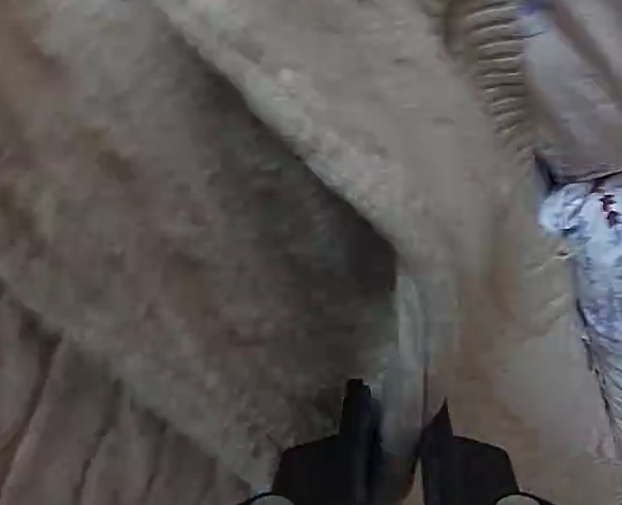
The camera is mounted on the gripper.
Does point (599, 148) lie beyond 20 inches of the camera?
no

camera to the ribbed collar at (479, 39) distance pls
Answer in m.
0.229

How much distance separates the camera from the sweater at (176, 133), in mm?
107

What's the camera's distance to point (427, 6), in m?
0.206

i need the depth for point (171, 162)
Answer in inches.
4.2

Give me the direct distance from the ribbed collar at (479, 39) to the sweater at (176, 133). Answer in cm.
17.0

